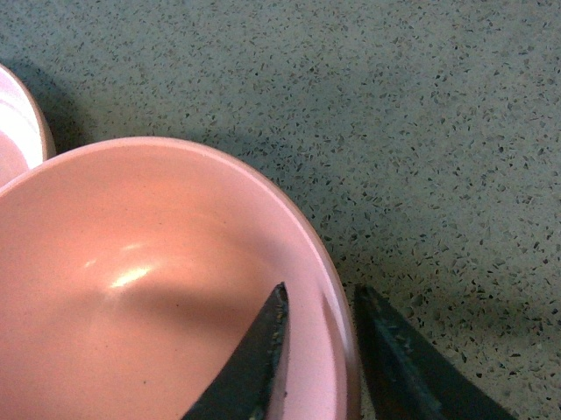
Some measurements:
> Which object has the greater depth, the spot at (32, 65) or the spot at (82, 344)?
the spot at (32, 65)
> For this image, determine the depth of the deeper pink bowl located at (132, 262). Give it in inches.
5.6 inches
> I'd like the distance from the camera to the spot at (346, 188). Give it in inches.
5.9 inches
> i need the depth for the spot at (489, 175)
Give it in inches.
5.6 inches
